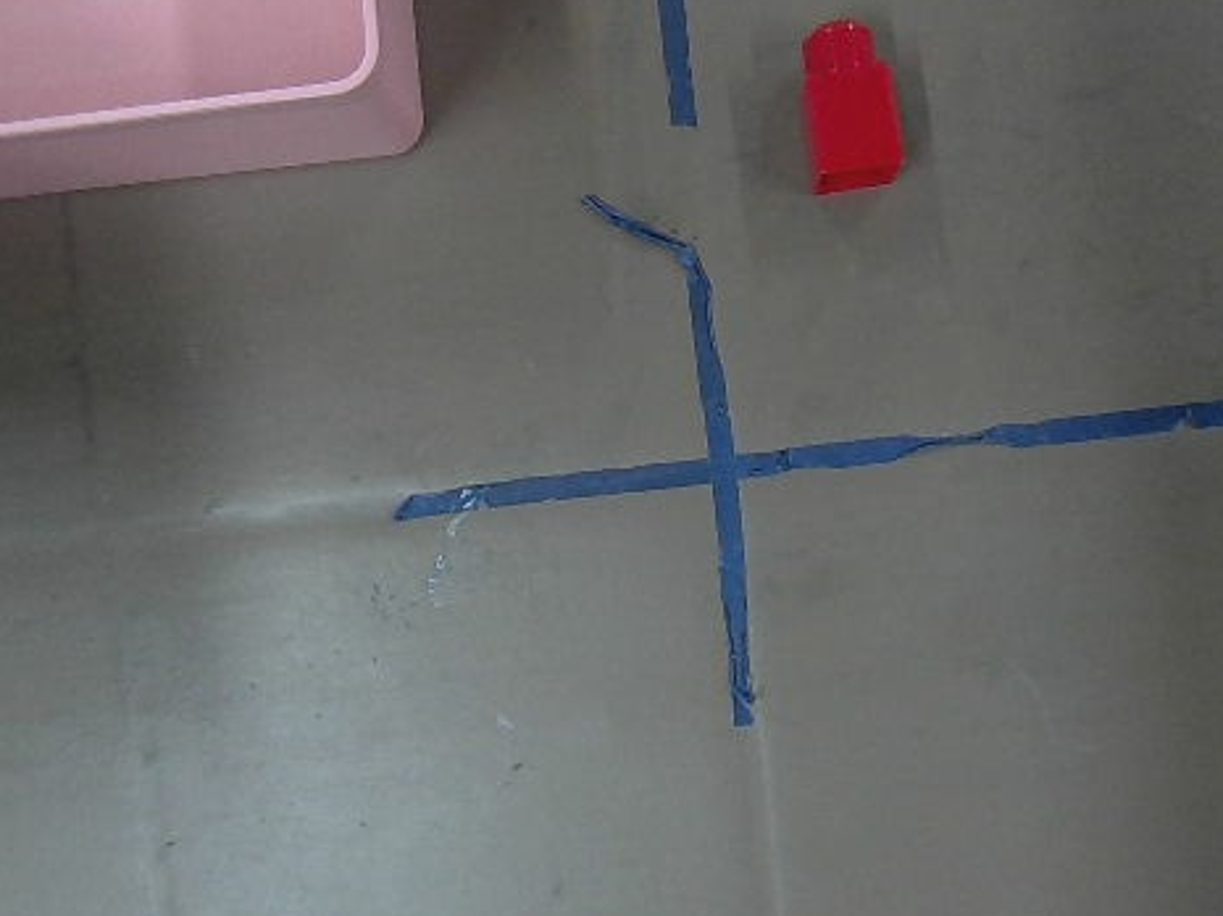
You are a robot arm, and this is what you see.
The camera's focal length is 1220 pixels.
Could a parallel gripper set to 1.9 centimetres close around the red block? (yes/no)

No.

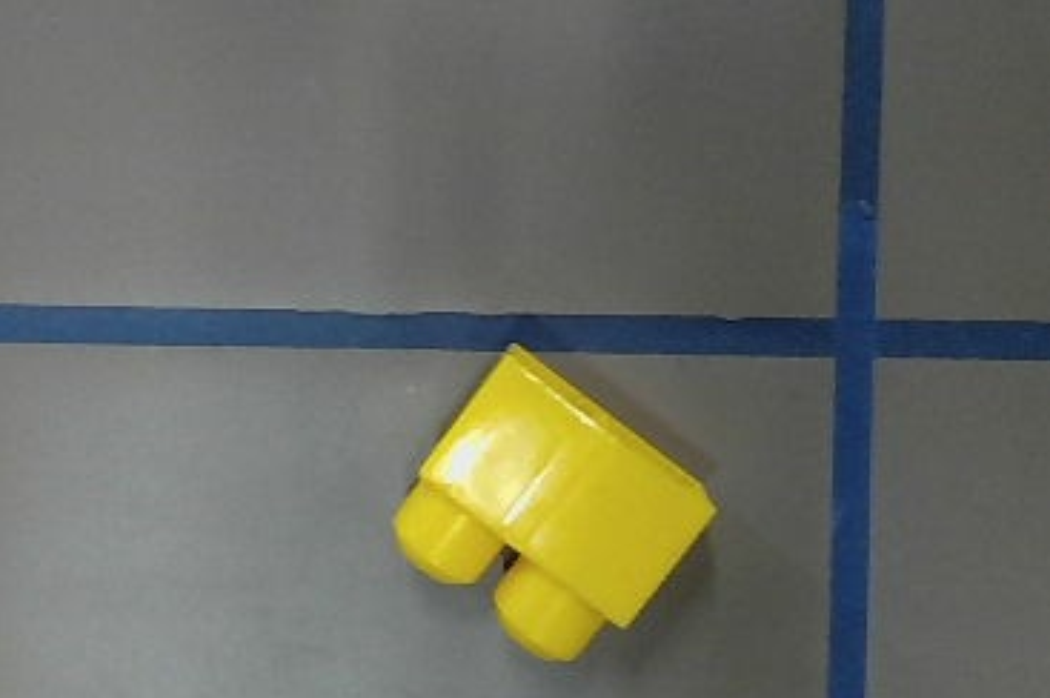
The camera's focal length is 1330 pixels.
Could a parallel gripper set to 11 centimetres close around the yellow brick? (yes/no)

Yes.

